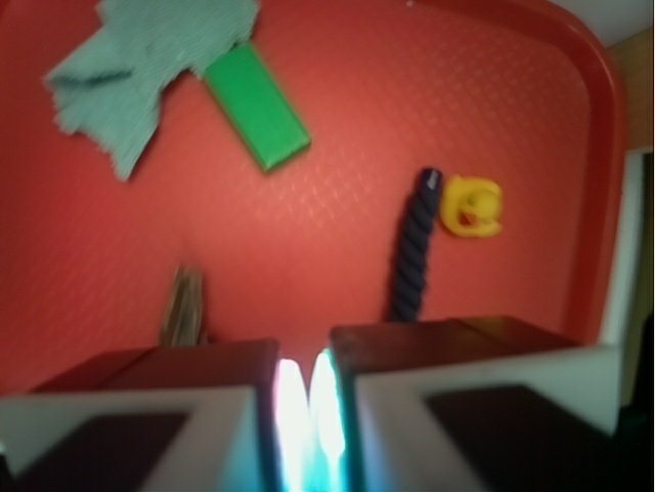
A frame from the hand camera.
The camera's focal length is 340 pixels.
<question>Scanning the photo from top to bottom, which of the yellow rubber duck or the green block at (x=242, y=84) would you reach last?</question>
<answer>The yellow rubber duck</answer>
<question>Sliding a ruler held flat across the picture from its bottom edge upward, which of the green block at (x=242, y=84) or the yellow rubber duck does the ruler reach first?</question>
<answer>The yellow rubber duck</answer>
<question>Suppose someone mistakenly exchanged the positions of the yellow rubber duck and the green block at (x=242, y=84). Would the yellow rubber duck end up on the left or right of the green block at (x=242, y=84) from this camera's view?</question>
<answer>Left</answer>
<question>If the image were rotated 90 degrees counterclockwise, would the green block at (x=242, y=84) be above or below the yellow rubber duck?</question>
<answer>Below</answer>
<question>After mirroring the image left-to-right, is the red tray at (x=498, y=89) on the right or left side?</question>
<answer>Left</answer>
